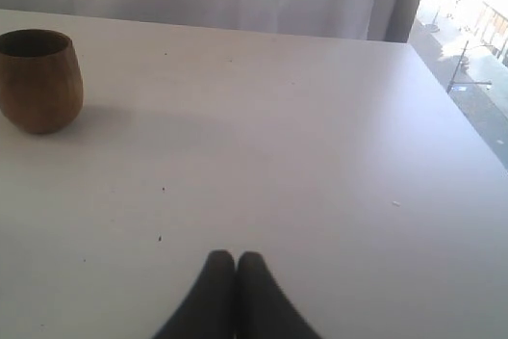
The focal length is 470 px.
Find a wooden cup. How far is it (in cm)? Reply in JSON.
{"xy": [36, 70], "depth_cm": 39.7}
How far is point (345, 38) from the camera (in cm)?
77.7
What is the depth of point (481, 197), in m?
0.416
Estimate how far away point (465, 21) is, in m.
1.915
